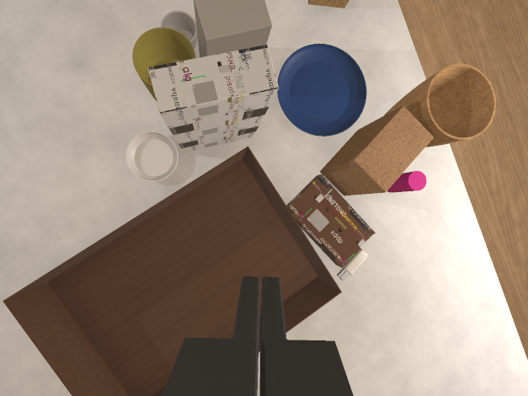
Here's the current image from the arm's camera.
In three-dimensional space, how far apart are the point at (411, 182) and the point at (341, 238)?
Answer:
12 cm.
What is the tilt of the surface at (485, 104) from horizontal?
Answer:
89 degrees.
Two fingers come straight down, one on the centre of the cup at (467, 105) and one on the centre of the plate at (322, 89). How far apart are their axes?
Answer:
14 cm.
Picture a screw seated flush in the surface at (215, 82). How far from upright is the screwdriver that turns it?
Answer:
0 degrees.
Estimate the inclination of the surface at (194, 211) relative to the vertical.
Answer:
90 degrees.
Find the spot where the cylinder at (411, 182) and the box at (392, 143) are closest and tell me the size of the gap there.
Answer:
3 cm.
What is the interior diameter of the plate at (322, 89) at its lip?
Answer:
14 cm.
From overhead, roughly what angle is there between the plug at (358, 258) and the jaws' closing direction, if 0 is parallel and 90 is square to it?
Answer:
47 degrees.
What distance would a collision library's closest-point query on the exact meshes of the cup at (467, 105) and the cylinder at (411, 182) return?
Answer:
3 cm.
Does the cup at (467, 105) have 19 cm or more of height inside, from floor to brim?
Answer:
No.
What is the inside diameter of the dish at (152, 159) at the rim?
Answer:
7 cm.
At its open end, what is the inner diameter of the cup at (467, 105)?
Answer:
9 cm.
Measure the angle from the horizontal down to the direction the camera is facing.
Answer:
81 degrees.
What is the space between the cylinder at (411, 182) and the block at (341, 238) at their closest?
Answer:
7 cm.
